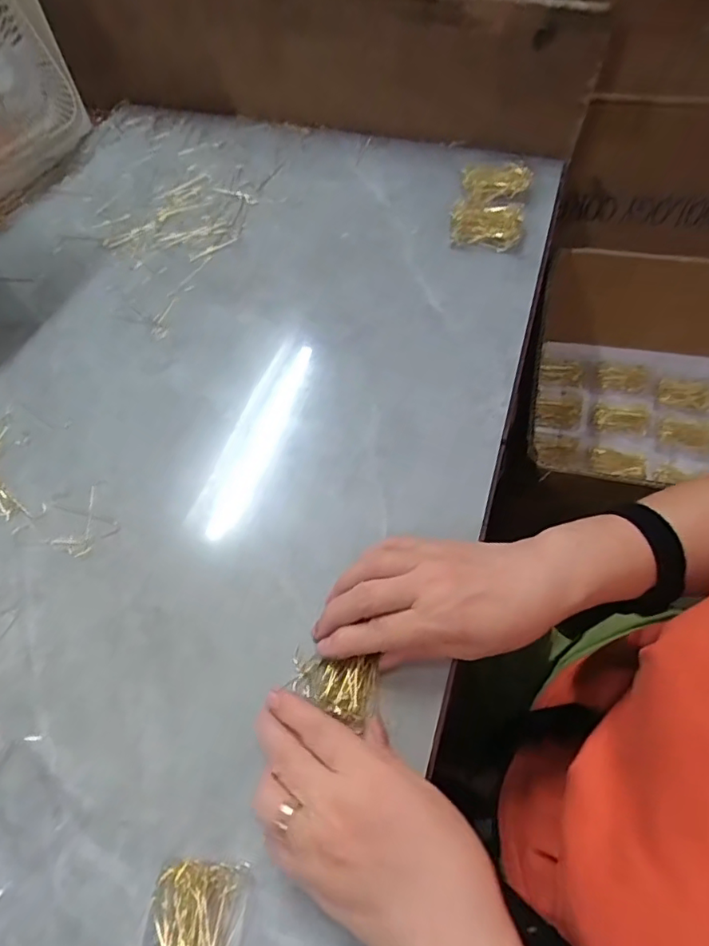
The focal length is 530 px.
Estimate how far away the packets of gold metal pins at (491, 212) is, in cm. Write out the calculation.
Endpoints: (496, 164), (496, 251)
Actual size ≈ 9.4 cm
Size in pixels = 251 - 164 = 87 px
Distance = focal length * actual size / size in pixels = 530 * 9.4 / 87 = 57.3 cm
